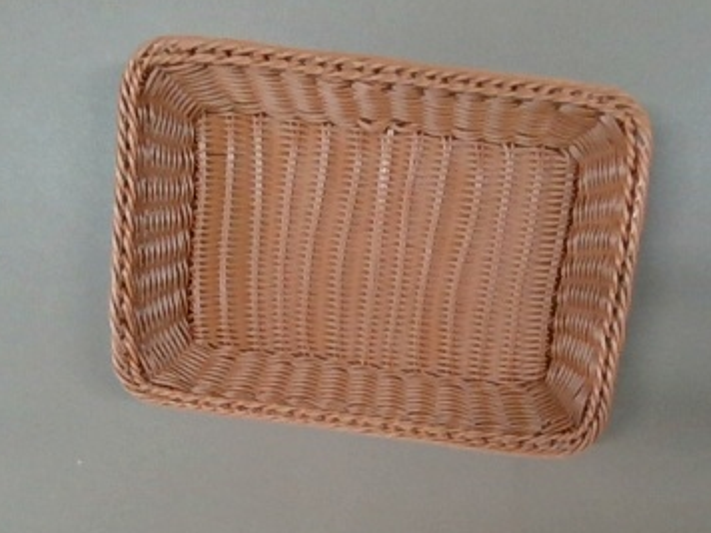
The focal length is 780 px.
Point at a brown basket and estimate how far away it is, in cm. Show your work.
Position in the image: (368, 244)
Edge pixels: (116, 214), (629, 278)
Apparent size = sqrt((629 - 116)^2 + (278 - 214)^2) = 517 px
Actual size ≈ 34.2 cm
Depth = focal length * actual size / apparent size = 780 * 34.2 / 517 = 51.6 cm
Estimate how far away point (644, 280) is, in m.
0.568
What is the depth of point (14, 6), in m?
0.549
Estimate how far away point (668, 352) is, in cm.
57.8
